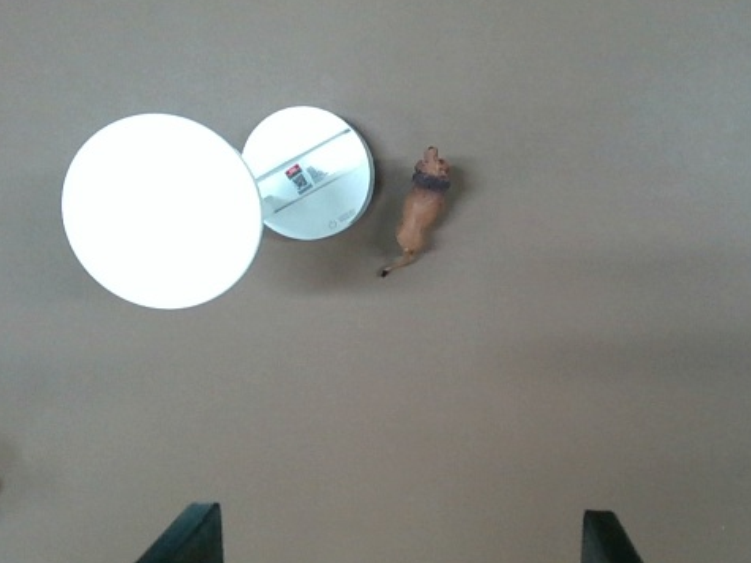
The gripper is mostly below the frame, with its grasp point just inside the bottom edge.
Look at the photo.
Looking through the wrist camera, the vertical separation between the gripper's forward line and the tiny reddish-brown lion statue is 12.5 centimeters up.
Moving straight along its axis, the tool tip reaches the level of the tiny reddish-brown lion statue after 37.5 centimeters.
